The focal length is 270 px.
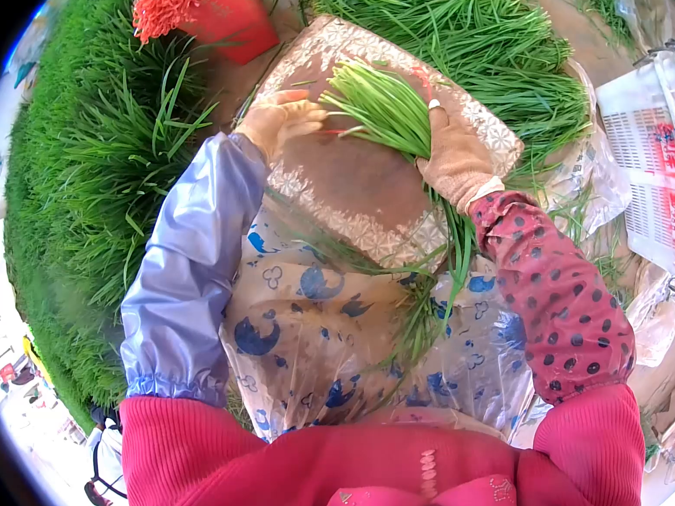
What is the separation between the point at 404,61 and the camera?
335mm

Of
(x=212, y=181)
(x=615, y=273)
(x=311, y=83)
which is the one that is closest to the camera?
(x=212, y=181)

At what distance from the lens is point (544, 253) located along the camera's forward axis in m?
0.197

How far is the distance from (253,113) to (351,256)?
0.296 m

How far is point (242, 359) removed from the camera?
0.275 meters

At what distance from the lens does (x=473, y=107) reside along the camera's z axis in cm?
33.6

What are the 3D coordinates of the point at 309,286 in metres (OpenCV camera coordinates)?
(-0.032, 0.037, 0.300)

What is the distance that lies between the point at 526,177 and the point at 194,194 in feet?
2.416

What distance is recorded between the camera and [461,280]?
362mm

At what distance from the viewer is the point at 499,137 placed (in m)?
0.340

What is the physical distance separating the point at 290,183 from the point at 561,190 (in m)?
0.690

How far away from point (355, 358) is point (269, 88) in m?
0.449

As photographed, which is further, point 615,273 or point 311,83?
point 615,273

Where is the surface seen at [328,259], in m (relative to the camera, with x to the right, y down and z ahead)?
(-0.017, 0.013, 0.485)

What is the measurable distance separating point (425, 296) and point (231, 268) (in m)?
0.297

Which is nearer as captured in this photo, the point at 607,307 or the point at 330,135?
the point at 607,307

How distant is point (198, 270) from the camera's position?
0.828 feet

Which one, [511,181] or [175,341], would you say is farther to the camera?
[511,181]

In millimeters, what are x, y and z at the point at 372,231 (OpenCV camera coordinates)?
(56, -35, 422)

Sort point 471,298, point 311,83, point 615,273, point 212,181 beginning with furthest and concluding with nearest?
point 615,273
point 311,83
point 471,298
point 212,181

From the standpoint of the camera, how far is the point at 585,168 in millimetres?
460

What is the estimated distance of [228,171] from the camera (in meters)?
0.257

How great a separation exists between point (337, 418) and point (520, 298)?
28.0 centimetres
